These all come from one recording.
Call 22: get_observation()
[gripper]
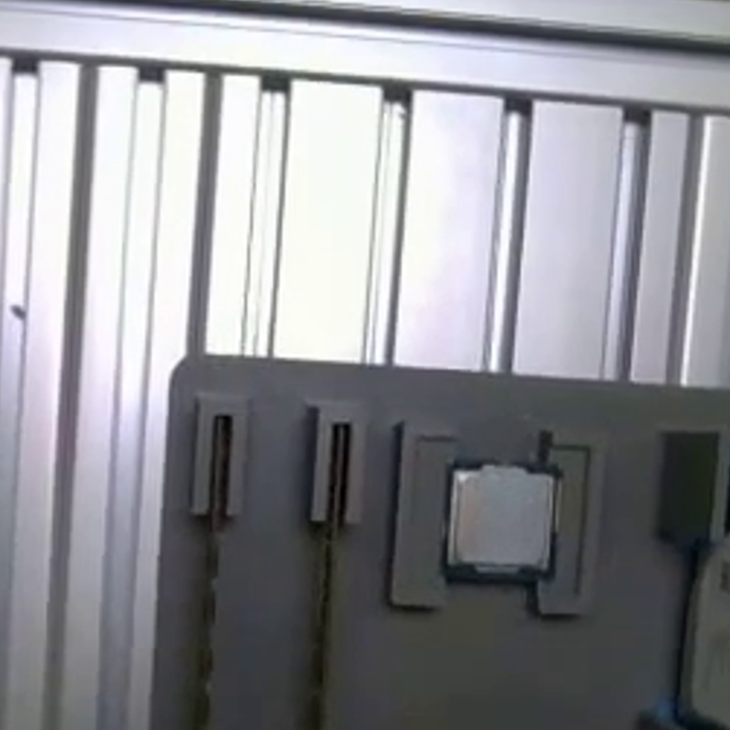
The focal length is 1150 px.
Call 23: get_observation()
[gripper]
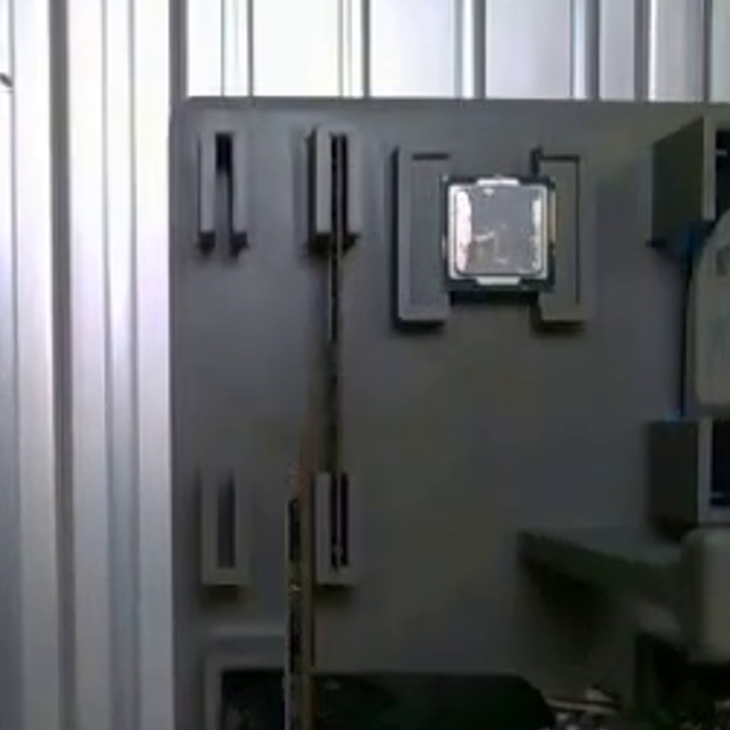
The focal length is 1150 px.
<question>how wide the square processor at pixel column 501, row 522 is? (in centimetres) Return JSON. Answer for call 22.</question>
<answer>{"value_cm": 3.4}</answer>
